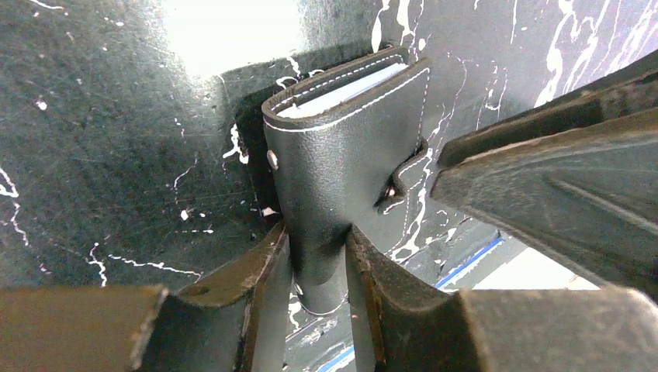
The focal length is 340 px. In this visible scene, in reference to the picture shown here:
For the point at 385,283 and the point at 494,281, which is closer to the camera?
the point at 385,283

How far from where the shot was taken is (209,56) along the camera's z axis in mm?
100

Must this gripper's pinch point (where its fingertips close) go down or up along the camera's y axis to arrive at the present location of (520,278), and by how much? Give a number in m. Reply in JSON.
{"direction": "down", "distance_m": 0.102}

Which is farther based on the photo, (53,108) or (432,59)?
(432,59)

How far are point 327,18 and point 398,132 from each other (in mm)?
48

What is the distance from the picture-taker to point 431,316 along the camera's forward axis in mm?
40

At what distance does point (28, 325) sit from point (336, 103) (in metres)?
0.090

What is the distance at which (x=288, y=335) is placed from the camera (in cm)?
20.1

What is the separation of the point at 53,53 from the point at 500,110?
0.718 ft

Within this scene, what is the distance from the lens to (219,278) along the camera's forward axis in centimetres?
8.5

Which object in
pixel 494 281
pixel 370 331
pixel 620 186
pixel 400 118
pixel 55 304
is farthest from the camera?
pixel 494 281

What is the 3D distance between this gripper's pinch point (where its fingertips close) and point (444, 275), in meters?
0.191

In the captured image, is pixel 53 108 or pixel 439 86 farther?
pixel 439 86

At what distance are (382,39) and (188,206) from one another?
3.86 inches

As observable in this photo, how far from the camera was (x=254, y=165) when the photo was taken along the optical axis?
0.419 ft

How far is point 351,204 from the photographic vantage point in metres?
0.125

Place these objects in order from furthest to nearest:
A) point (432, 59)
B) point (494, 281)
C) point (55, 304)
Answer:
1. point (494, 281)
2. point (432, 59)
3. point (55, 304)

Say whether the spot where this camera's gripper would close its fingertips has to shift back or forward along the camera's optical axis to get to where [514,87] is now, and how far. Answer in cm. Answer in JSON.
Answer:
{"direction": "forward", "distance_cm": 5.6}

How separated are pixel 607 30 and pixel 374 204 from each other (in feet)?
0.787

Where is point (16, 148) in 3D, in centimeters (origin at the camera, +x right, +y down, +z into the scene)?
(-7.8, -1.0, 8.5)

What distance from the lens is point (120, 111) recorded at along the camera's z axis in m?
0.094

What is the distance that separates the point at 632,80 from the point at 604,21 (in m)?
0.175

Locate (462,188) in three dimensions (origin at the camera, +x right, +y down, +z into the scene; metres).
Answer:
(0.045, 0.000, 0.109)

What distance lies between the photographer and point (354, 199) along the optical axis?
0.125 m

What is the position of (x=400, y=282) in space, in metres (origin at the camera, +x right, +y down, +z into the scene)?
(0.019, 0.023, 0.081)

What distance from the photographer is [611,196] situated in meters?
0.091

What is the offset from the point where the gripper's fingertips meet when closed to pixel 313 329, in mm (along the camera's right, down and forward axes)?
(-3, 73, 67)
